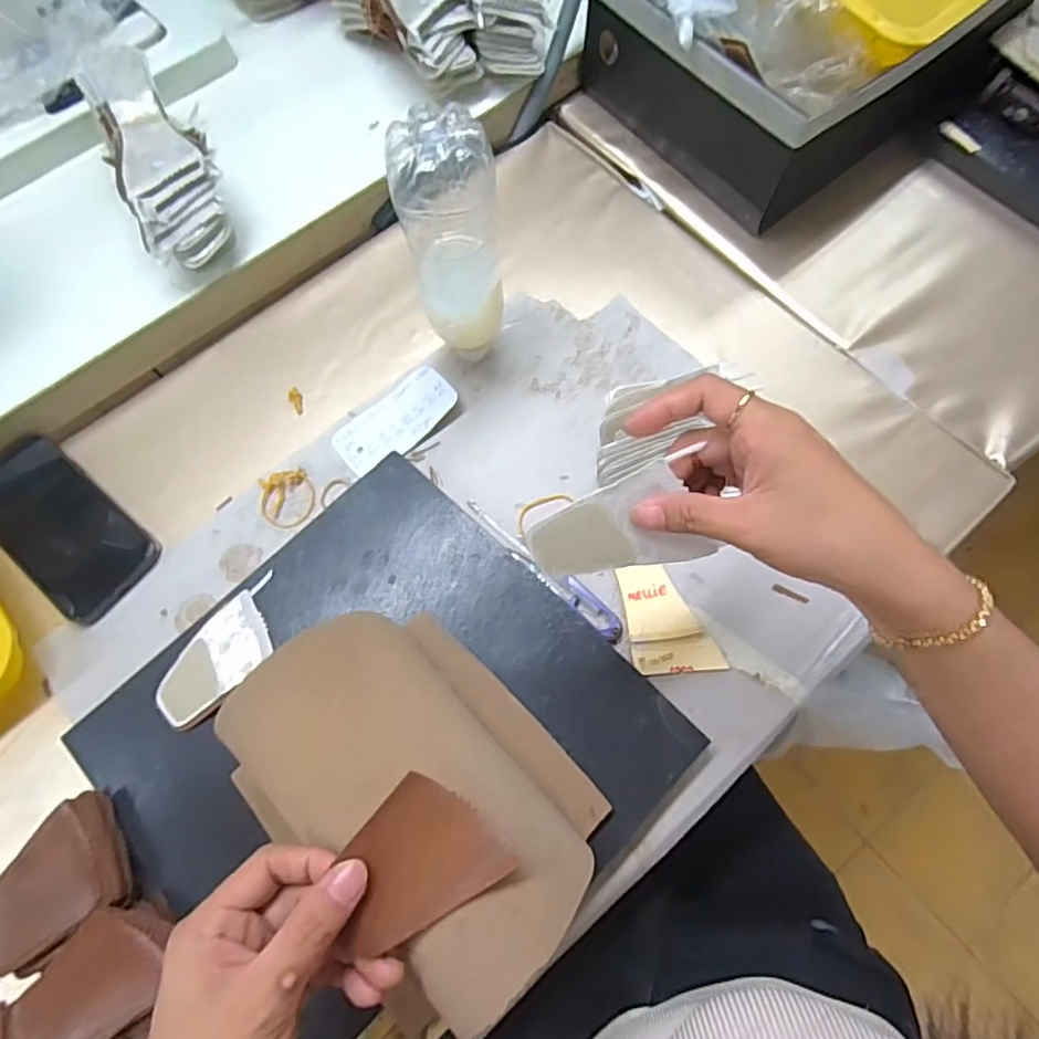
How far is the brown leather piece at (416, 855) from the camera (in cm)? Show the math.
Edge pixels: (335, 951), (501, 840)
Physical size: about 8.6 cm
Size in the image = sqrt((501 - 335)^2 + (951 - 840)^2) = 200 px
Focal length: about 630 px
Distance from the camera = focal length * physical size / size in the image = 630 * 8.6 / 200 = 27.1 cm
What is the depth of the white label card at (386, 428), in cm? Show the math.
Edge pixels: (344, 463), (448, 382)
Physical size: about 10.7 cm
Size in the image = sqrt((448 - 344)^2 + (463 - 382)^2) = 132 px
Distance from the camera = focal length * physical size / size in the image = 630 * 10.7 / 132 = 51.1 cm
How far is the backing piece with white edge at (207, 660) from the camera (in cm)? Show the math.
Edge pixels: (272, 574), (156, 693)
Physical size: about 11.4 cm
Size in the image = sqrt((272 - 156)^2 + (693 - 574)^2) = 166 px
Distance from the camera = focal length * physical size / size in the image = 630 * 11.4 / 166 = 43.3 cm
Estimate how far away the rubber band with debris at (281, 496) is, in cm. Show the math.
Edge pixels: (287, 469), (287, 530)
Physical size: about 4.8 cm
Size in the image = 530 - 469 = 61 px
Distance from the camera = focal length * physical size / size in the image = 630 * 4.8 / 61 = 49.6 cm
